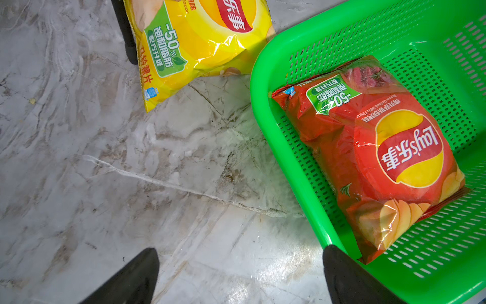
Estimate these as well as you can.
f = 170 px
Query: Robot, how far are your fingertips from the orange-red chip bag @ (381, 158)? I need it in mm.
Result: Looks like 165 mm.
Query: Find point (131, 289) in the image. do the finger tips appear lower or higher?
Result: The finger tips are higher in the image.
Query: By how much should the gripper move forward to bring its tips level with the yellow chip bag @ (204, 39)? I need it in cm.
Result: 16.0 cm more.
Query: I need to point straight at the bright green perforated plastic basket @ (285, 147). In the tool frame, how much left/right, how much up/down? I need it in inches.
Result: Shift 1.6 in to the right and 1.1 in up.
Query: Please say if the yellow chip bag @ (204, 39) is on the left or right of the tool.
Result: Should be left.
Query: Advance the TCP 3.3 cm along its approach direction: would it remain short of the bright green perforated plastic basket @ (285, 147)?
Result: yes
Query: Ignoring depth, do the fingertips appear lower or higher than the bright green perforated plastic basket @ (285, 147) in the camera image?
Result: In the camera image, the fingertips appear lower than the bright green perforated plastic basket @ (285, 147).
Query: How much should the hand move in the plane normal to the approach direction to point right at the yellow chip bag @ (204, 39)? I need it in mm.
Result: To center the yellow chip bag @ (204, 39) on the tool axis, the gripper moves 39 mm to the left and 113 mm up.
